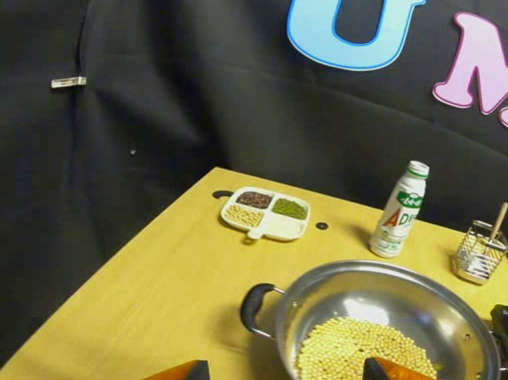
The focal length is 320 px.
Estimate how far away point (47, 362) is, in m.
0.239
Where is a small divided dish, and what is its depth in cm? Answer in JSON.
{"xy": [262, 211], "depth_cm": 61.6}
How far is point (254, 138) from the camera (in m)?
0.776
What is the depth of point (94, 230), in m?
0.741
